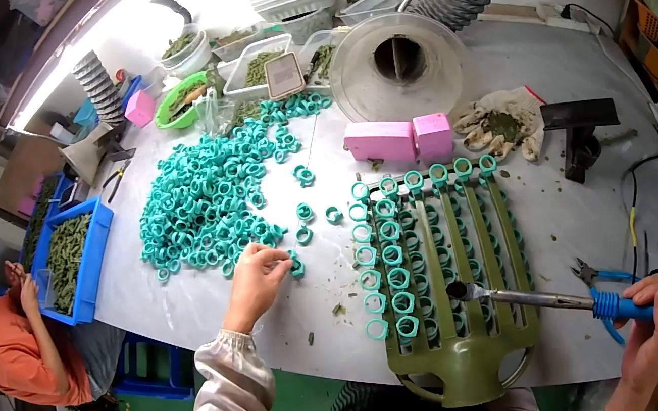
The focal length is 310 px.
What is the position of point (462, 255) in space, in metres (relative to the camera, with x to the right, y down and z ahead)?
(0.176, 0.062, 0.381)

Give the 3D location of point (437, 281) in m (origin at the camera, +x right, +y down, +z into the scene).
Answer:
(0.138, 0.094, 0.371)

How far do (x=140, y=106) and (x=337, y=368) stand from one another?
39.29 inches

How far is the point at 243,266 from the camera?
0.425 meters

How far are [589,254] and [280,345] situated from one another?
20.00 inches

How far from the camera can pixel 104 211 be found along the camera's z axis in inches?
29.48

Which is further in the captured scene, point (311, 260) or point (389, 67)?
point (389, 67)

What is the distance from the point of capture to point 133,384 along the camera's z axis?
3.279 ft

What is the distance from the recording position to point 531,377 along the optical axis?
29.4 cm

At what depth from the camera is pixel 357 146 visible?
20.44 inches

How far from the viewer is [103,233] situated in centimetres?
73.2

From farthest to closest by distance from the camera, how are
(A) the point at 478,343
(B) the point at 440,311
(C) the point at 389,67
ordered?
(C) the point at 389,67, (B) the point at 440,311, (A) the point at 478,343

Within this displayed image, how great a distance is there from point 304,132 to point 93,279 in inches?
27.64

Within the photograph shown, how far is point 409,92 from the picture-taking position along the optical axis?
0.559 meters

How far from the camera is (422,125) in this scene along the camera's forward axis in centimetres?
45.4

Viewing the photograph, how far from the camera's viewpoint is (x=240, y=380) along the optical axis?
13.53 inches

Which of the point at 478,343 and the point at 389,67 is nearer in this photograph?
the point at 478,343

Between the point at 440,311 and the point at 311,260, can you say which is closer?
the point at 440,311

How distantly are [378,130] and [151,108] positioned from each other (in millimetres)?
886

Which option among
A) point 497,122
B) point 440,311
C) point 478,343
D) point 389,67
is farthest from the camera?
point 389,67

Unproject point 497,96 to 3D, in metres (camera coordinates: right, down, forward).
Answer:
(0.309, -0.217, 0.499)

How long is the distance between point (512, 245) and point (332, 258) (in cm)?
27.2

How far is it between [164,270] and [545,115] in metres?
0.791
